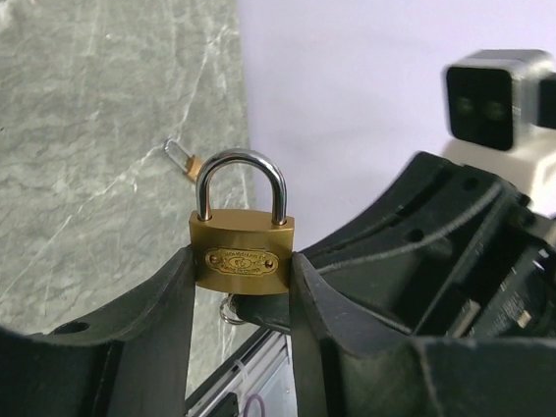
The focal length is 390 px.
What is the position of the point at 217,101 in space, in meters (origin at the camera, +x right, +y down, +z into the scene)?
(-0.087, -0.153, 0.550)

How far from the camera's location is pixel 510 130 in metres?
0.185

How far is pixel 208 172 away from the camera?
0.126 metres

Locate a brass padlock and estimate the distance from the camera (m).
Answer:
[242, 260], 0.137 m

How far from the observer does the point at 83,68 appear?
0.353 metres

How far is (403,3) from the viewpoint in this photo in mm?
541

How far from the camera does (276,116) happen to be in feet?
2.125

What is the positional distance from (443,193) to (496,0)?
461 millimetres

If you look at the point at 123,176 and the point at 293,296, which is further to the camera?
the point at 123,176

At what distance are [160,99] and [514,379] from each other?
465 mm

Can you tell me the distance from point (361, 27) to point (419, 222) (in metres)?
0.487

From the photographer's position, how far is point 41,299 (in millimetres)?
315

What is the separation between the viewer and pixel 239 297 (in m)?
0.152

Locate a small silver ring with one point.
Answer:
(229,312)

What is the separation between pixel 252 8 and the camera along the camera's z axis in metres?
0.627

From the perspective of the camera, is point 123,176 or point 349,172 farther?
point 349,172

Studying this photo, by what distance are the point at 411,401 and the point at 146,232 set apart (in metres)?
0.419

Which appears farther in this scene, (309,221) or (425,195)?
(309,221)

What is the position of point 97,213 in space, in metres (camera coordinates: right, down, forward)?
(-0.176, 0.005, 0.367)
